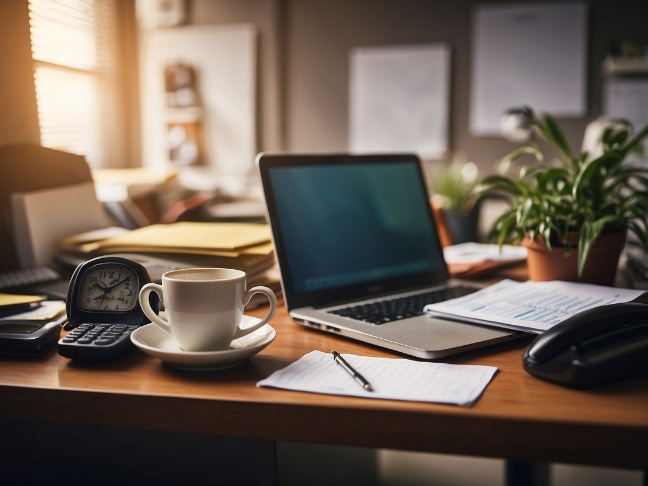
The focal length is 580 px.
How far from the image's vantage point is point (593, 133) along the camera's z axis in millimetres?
2584

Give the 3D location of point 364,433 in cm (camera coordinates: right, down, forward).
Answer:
(4, 18, 53)

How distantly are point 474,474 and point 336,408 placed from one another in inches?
48.0

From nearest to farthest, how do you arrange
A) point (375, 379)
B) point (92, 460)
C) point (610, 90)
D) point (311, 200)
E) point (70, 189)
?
point (375, 379) → point (92, 460) → point (311, 200) → point (70, 189) → point (610, 90)

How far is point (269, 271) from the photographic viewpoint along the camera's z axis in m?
1.06

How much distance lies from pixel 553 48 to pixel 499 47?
300 millimetres

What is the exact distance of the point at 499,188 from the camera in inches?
41.4

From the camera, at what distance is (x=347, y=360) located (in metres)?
0.67

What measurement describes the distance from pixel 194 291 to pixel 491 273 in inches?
28.8

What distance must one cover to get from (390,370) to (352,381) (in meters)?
0.05

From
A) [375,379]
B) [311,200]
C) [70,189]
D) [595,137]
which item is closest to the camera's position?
[375,379]

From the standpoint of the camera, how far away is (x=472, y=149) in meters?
3.54

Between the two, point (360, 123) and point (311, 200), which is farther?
point (360, 123)

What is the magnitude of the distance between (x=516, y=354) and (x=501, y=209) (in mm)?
2771

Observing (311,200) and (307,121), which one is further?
(307,121)

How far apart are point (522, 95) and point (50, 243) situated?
3.02 meters

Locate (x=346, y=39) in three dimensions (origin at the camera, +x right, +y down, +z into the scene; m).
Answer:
(0.15, -1.30, 3.68)

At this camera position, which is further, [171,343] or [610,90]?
[610,90]

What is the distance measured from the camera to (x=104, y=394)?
0.57m

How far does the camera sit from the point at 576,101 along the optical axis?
132 inches

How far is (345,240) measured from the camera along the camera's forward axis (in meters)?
0.95

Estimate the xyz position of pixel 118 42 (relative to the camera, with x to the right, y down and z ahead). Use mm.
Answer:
(-1273, -1246, 3574)

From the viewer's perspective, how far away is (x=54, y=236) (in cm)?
113
